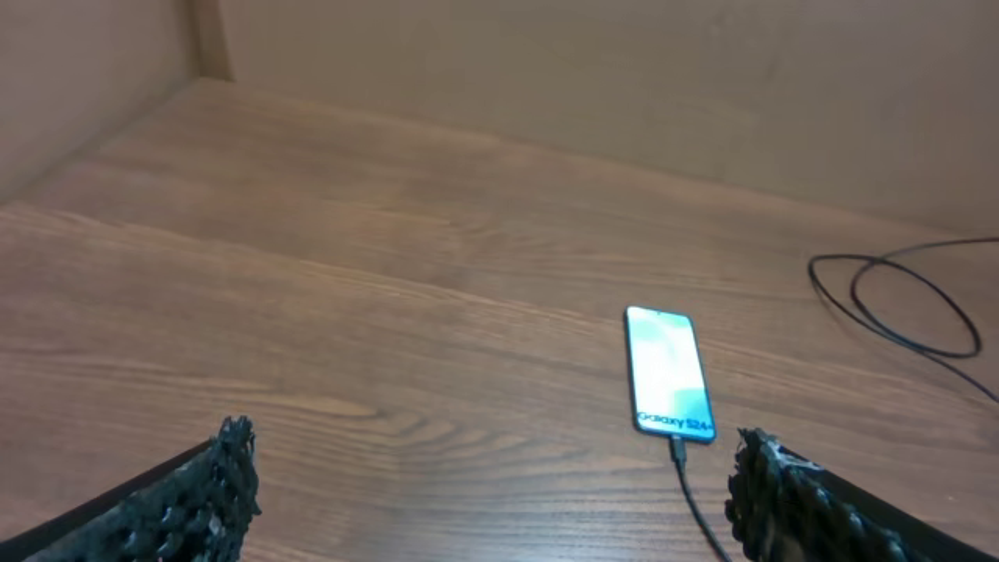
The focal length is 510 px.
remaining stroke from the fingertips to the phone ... 31 cm.
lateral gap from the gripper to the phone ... 16 cm right.
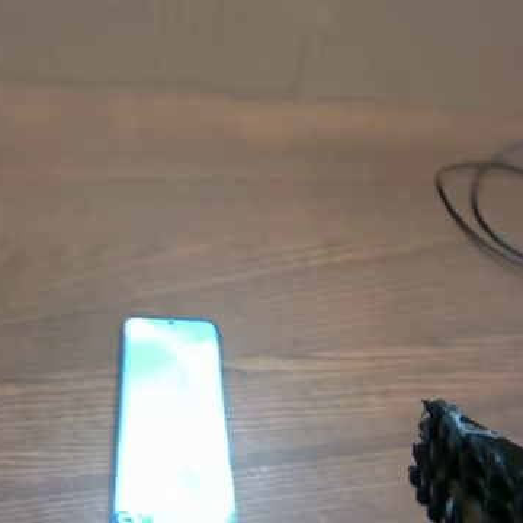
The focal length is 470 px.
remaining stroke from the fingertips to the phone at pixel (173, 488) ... 14 cm.
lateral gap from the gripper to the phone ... 2 cm left.
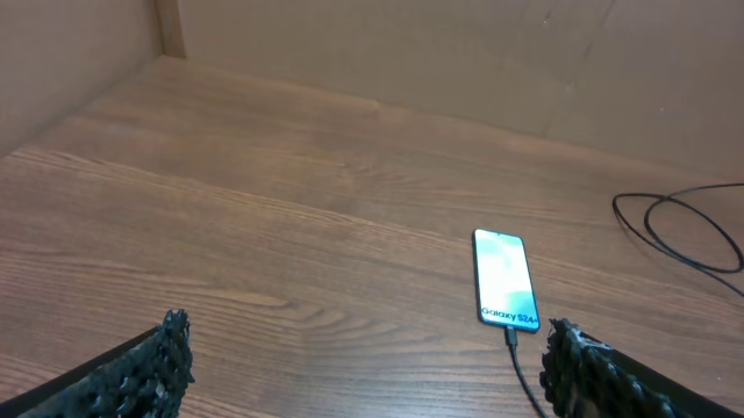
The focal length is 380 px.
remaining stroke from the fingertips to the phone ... 30 cm.
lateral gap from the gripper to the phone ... 17 cm right.
